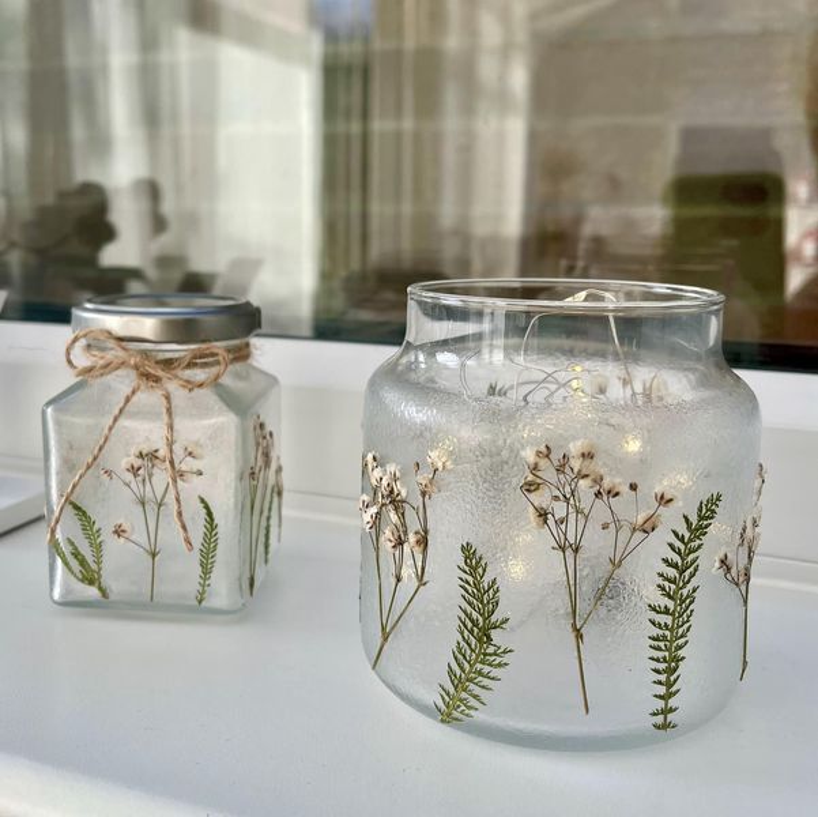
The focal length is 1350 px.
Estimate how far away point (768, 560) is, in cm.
54.3
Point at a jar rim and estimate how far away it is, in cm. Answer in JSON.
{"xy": [570, 300], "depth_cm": 46.2}
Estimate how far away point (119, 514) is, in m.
0.490
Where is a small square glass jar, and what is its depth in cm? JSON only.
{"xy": [140, 469], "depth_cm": 48.4}
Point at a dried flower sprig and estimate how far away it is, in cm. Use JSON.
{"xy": [572, 516], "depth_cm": 39.9}
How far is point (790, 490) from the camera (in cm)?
53.6
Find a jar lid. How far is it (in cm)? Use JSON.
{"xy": [169, 317], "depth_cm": 46.6}
